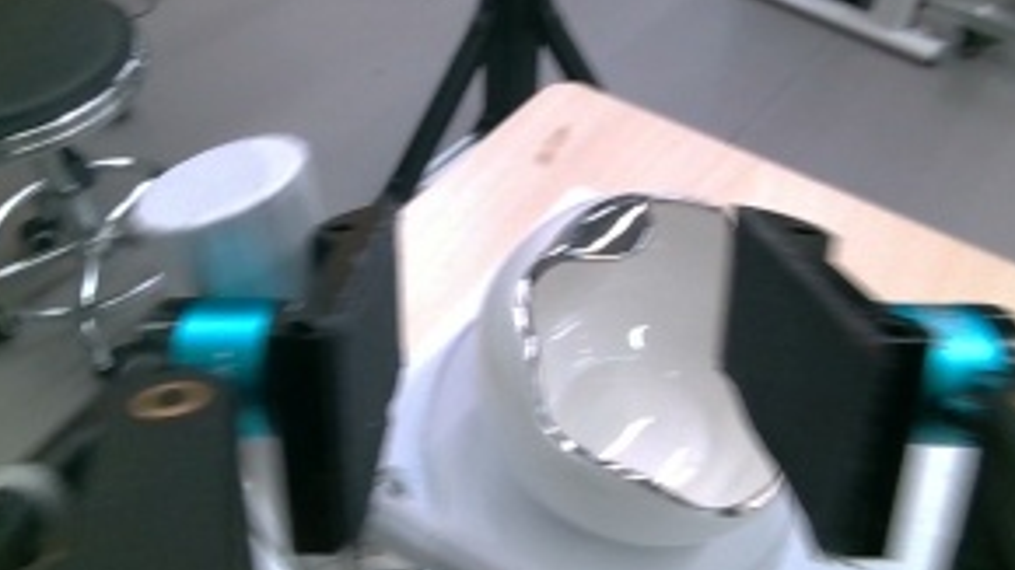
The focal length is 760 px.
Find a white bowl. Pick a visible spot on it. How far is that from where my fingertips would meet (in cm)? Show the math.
Where the fingertips would meet: pixel (555, 281), depth ≈ 11.4 cm
White bowl: pixel (600, 291), depth ≈ 32.8 cm
Forward = object depth - fingertip depth = 32.8 - 11.4 = 21.4 cm
Right of the fingertips ≈ 3.8 cm
Down from the fingertips ≈ 1.9 cm
Straight-line distance = √(forward² + right² + down²) = √(21.4² + 3.8² + 1.9²) = 21.8 cm
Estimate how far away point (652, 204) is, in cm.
29.9
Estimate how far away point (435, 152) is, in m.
1.314
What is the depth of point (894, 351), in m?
0.071
